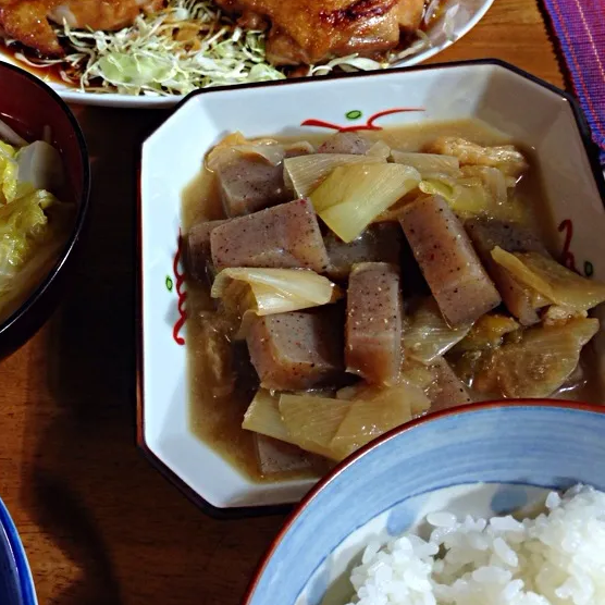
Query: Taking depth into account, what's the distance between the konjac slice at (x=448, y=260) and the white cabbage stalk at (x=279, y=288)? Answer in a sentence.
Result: From the konjac slice at (x=448, y=260) to the white cabbage stalk at (x=279, y=288) it is 2.2 inches.
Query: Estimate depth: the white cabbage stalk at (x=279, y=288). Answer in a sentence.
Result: Along the camera's viewing axis, the white cabbage stalk at (x=279, y=288) is 14.9 inches out.
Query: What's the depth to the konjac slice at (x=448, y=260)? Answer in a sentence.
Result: The camera's distance to the konjac slice at (x=448, y=260) comes out to 14.7 inches.
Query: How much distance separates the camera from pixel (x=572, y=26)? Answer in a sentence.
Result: Pixel (x=572, y=26) sits 18.7 inches from the camera.
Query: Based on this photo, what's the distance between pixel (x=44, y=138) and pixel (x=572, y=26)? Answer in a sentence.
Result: Measured point to point, pixel (x=44, y=138) and pixel (x=572, y=26) are 8.8 inches apart.
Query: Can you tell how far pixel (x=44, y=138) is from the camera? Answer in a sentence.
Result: The camera is separated from pixel (x=44, y=138) by 16.8 inches.
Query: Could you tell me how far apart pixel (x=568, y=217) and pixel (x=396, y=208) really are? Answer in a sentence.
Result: Measured point to point, pixel (x=568, y=217) and pixel (x=396, y=208) are 2.4 inches apart.
